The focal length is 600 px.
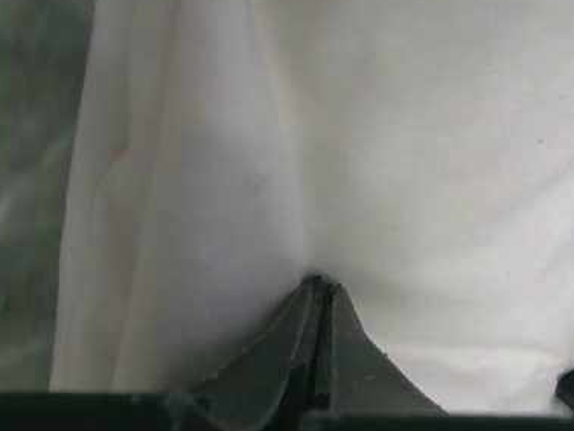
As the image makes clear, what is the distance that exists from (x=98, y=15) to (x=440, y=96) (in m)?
0.08

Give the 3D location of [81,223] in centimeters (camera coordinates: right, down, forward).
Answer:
(-4.0, 0.2, 12.1)

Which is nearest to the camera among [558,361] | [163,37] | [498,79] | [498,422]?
[498,422]

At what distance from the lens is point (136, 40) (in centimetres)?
11.0

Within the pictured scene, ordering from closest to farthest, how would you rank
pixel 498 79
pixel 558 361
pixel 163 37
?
pixel 163 37, pixel 498 79, pixel 558 361

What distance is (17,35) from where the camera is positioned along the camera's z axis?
0.338 feet

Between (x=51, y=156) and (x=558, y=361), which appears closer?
(x=51, y=156)

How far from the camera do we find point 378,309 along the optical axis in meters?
0.16

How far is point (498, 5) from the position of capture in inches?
5.29

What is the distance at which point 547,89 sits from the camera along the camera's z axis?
0.15 m

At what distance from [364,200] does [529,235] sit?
61mm

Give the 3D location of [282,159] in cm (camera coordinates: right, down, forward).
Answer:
(-0.1, -1.2, 13.1)

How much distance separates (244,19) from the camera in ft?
0.37

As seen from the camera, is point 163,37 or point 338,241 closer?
point 163,37

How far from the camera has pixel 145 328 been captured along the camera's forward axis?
0.13 meters

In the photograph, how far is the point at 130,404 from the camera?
0.04 metres

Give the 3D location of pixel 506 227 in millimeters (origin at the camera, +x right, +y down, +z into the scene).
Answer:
(63, 3, 167)

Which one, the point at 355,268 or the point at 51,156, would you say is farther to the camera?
the point at 355,268

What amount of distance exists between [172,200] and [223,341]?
0.04 m

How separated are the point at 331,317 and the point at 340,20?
0.06m

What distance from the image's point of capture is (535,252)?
17.7cm

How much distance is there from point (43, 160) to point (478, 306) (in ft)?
0.42
